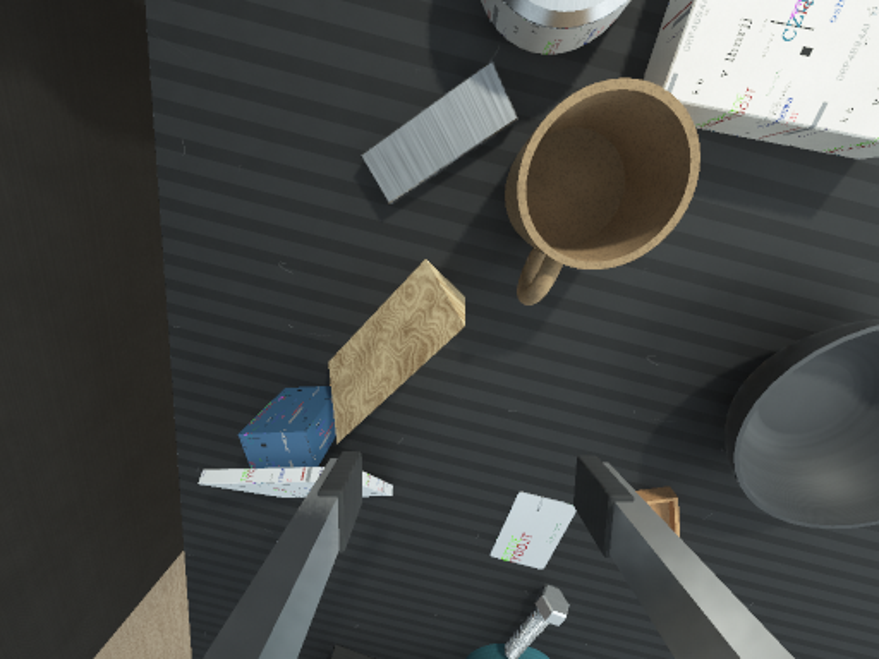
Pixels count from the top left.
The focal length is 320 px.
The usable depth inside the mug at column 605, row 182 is 2 in.
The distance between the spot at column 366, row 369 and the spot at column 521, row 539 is 9 in.
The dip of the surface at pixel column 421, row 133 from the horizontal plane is 0°.
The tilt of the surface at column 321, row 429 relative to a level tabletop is 90°.
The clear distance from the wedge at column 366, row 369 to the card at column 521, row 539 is 6 in.
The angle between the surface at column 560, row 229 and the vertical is 90°.
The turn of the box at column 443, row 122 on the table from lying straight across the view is 30°.
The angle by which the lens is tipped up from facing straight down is 21°.
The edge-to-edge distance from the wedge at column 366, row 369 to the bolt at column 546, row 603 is 10 in.
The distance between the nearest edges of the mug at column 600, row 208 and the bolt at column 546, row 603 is 12 in.
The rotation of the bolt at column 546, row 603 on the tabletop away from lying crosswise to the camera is 68°.
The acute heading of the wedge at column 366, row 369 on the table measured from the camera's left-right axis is 46°.
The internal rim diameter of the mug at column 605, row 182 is 3 in.
